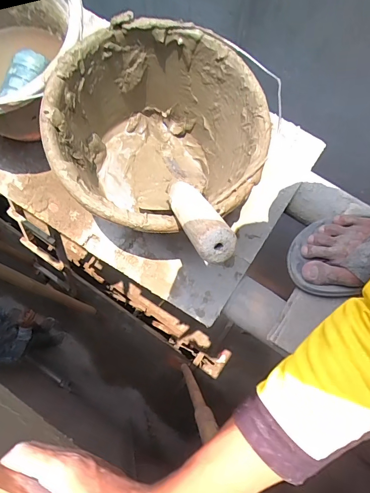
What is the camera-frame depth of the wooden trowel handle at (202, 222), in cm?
32.0
